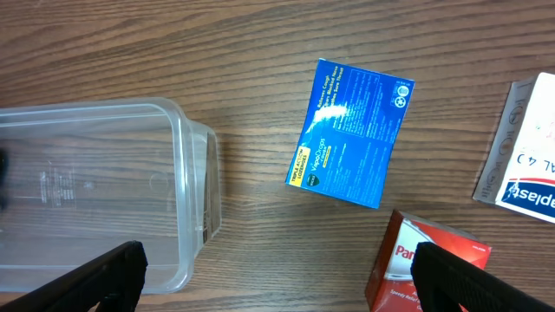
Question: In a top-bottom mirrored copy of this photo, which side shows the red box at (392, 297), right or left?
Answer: right

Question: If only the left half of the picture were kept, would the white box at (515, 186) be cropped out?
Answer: yes

